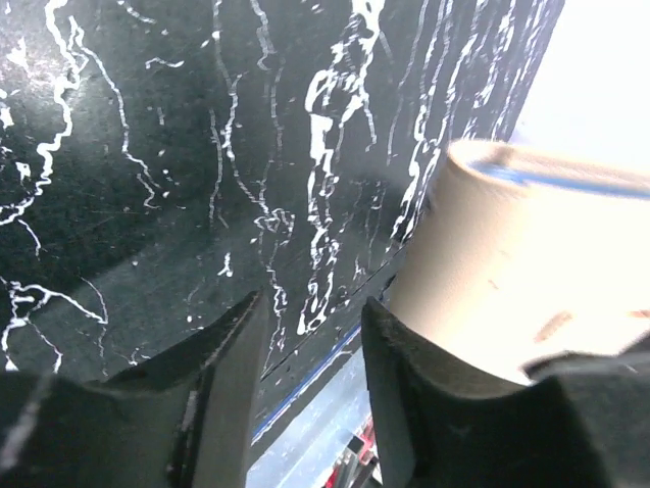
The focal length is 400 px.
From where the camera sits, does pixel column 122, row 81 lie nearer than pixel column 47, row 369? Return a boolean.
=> true
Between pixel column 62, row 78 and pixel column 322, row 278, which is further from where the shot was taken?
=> pixel column 322, row 278
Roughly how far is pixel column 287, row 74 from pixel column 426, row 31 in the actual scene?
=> 132 mm
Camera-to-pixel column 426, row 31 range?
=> 256 mm
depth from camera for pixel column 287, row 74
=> 173 mm
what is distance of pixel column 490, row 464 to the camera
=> 49 mm
